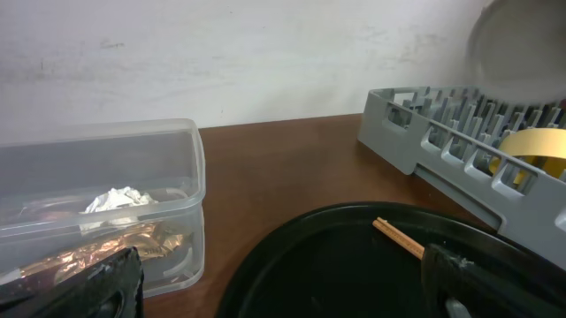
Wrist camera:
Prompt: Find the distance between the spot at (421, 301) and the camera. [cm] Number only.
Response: 27.8

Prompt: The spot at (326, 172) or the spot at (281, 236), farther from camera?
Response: spot at (326, 172)

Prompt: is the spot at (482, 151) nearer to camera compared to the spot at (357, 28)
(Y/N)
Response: Y

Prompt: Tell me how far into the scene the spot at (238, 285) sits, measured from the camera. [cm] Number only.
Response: 27.1

